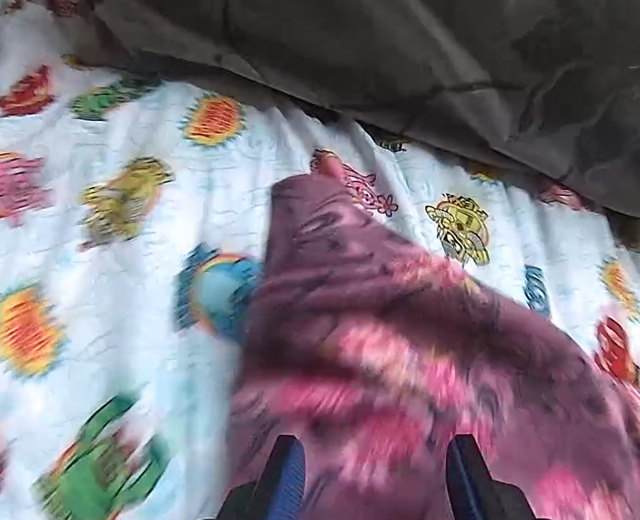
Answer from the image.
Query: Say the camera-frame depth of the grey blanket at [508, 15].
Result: 20.7 centimetres
